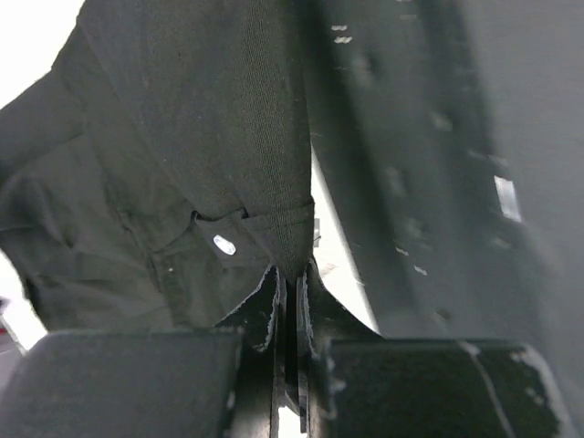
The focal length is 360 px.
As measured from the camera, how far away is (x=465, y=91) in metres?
0.162

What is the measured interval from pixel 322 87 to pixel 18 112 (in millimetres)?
247

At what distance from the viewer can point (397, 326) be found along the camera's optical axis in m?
0.231

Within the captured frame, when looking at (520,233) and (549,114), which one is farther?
(520,233)

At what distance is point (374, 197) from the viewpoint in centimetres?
20.2

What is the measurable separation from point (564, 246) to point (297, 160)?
0.138 meters

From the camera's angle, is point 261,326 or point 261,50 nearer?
point 261,326

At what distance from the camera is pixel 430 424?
0.029 meters

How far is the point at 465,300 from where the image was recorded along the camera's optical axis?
0.667ft

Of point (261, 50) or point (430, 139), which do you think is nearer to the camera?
point (261, 50)

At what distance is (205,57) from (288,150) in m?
0.054

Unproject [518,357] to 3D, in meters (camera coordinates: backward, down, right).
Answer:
(-0.032, 0.012, 0.020)

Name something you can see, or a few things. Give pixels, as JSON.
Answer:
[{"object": "black shirt", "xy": [211, 138]}]

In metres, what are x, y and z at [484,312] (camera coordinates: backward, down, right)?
(-0.202, 0.052, 0.106)

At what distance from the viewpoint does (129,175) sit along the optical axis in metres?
0.256

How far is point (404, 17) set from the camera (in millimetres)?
160

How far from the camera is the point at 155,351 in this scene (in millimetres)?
33

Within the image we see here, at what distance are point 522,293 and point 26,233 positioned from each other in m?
0.396
